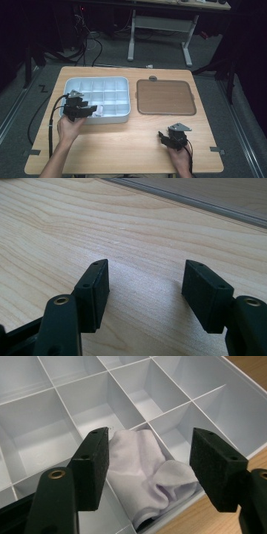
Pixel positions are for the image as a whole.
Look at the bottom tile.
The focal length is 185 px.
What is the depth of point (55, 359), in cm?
24.5
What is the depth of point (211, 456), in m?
0.080
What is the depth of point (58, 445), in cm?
21.3
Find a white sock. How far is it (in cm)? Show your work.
Pixel: (146, 470)
Edges: (123, 430), (167, 506)
Size in pixels = √((167 - 123)² + (506 - 430)²) = 88 px
Actual size ≈ 7.2 cm
Depth = focal length · actual size / size in pixels = 185 · 7.2 / 88 = 15.1 cm
